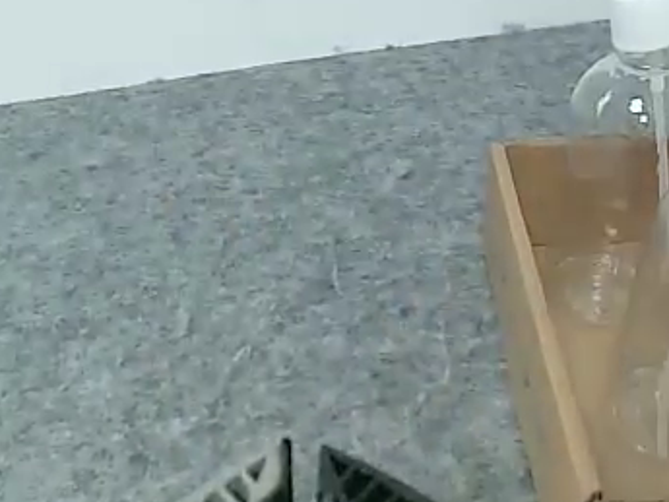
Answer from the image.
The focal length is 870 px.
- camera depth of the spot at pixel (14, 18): 54.4 centimetres.
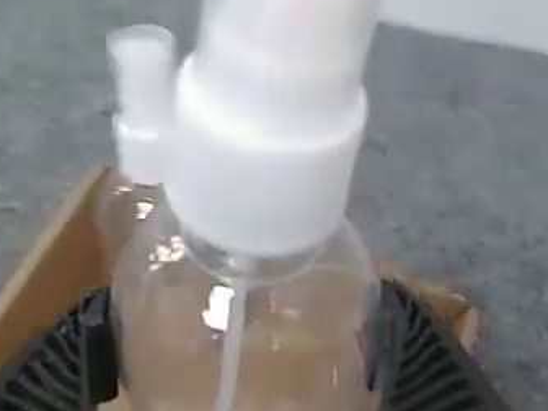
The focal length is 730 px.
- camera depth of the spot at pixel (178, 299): 10.7 centimetres.
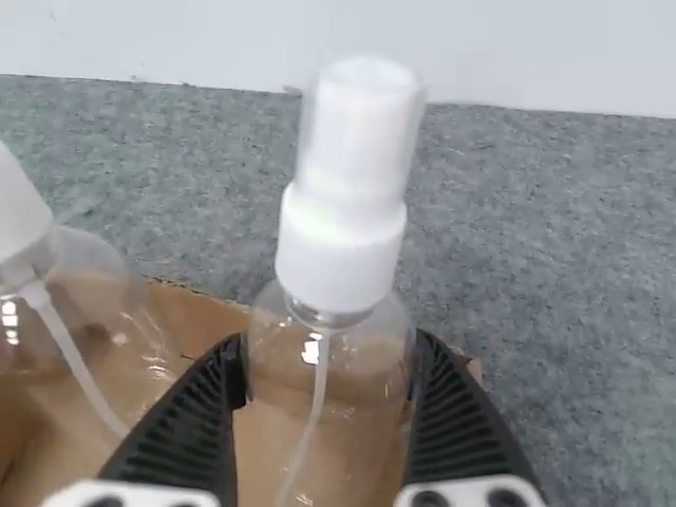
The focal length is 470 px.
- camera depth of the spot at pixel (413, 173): 27.9 centimetres.
